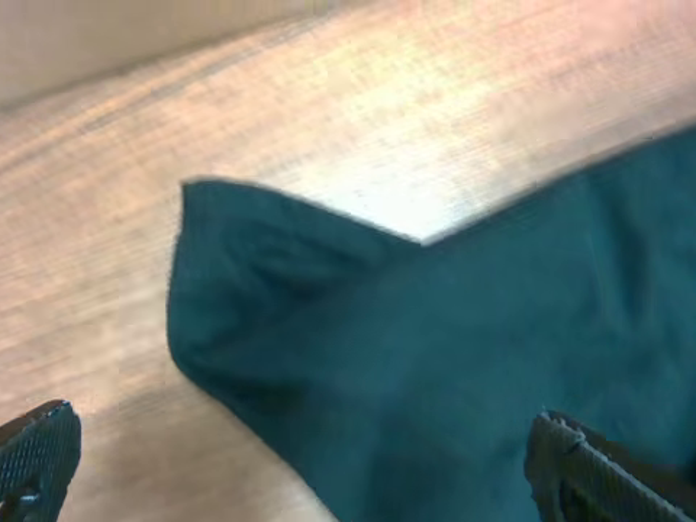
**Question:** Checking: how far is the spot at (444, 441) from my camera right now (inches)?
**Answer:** 8.0

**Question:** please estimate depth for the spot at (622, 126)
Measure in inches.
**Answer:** 9.8

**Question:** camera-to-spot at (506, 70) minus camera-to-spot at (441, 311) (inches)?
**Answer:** 1.4

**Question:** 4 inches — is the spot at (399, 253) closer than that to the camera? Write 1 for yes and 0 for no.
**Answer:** 0

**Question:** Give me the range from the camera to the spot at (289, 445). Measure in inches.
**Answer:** 7.8

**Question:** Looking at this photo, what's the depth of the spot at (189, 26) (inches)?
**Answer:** 9.1

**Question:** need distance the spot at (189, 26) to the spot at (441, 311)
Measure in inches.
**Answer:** 7.4

